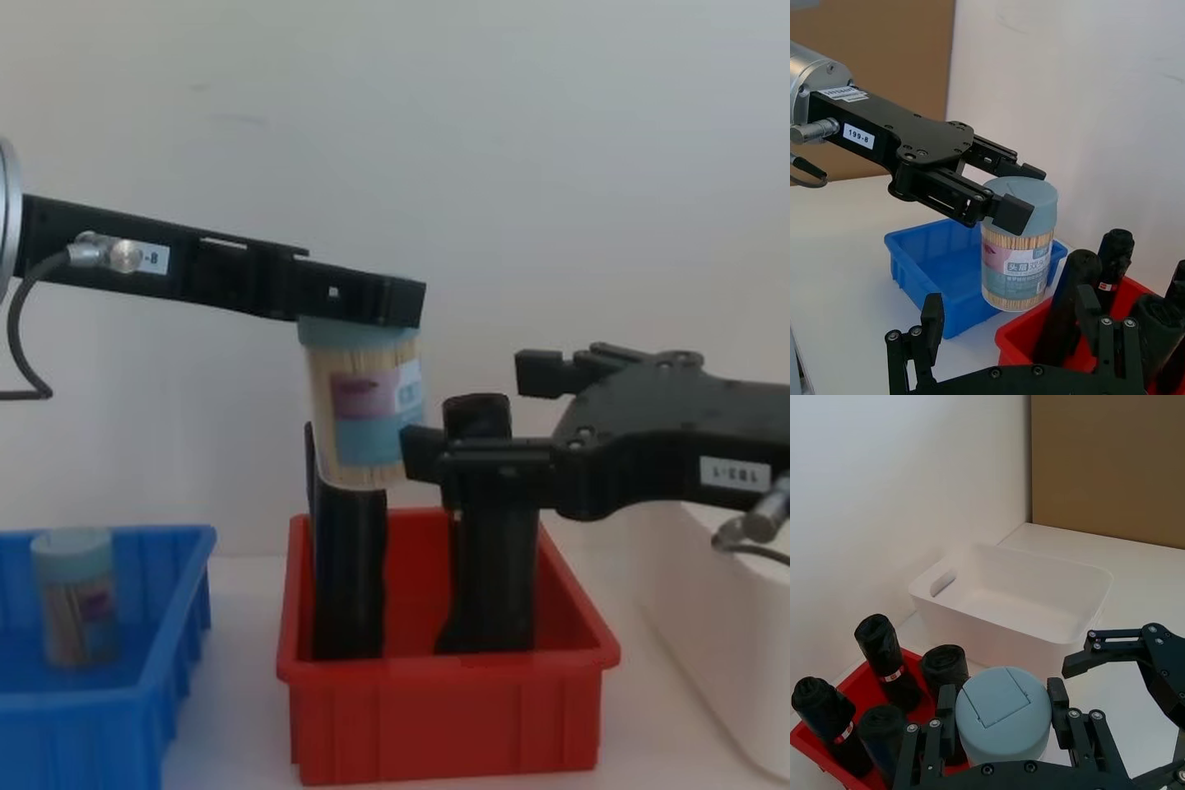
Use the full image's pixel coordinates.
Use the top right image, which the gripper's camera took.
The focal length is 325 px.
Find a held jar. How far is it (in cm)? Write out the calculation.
Location: (1018, 248)
Opposite edges: (982, 241), (1051, 247)
Apparent span = √((1051 - 982)² + (247 - 241)²) = 69 px
Real span ≈ 4.3 cm
Depth = focal length × real span / apparent span = 325 × 4.3 / 69 = 20.3 cm
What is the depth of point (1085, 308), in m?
0.147
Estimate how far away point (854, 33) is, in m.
0.684
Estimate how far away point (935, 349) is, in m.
0.145
